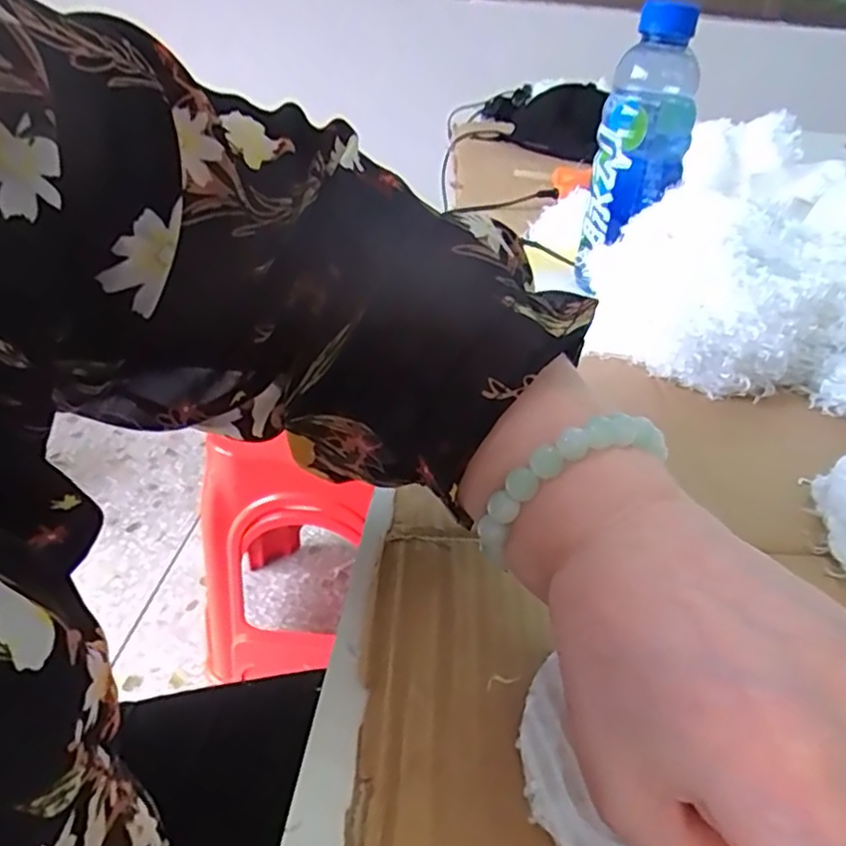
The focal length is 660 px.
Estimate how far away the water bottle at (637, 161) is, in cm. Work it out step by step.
Endpoints: (659, 0), (590, 292)
Real size: about 23.8 cm
Size in the image = sqrt((659 - 590)^2 + (292 - 0)^2) = 300 px
Depth = focal length * real size / size in the image = 660 * 23.8 / 300 = 52.4 cm
